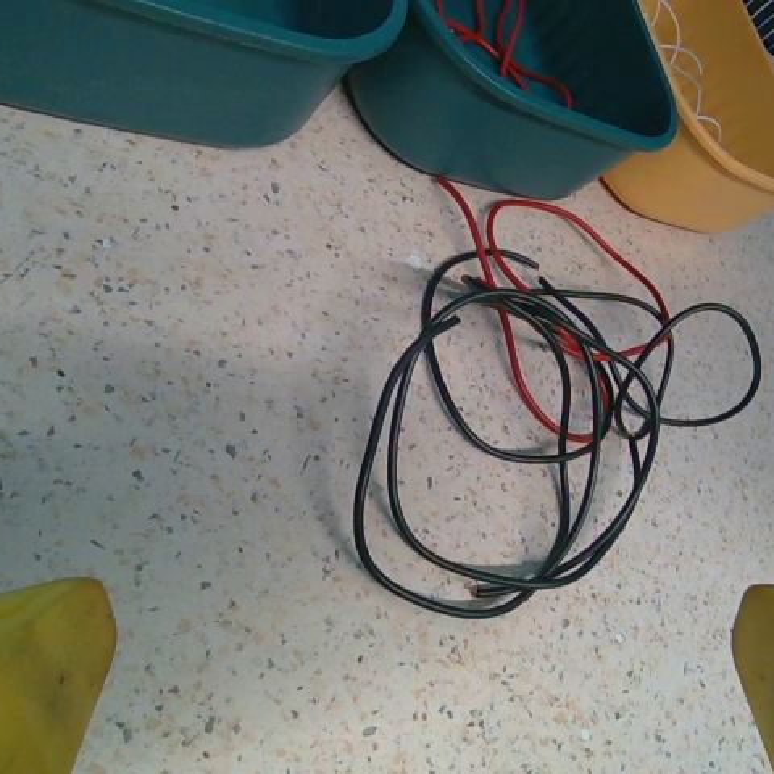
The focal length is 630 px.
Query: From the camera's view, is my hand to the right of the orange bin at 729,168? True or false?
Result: False.
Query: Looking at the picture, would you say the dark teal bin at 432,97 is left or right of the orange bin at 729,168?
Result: left
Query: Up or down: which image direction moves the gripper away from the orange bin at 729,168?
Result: down
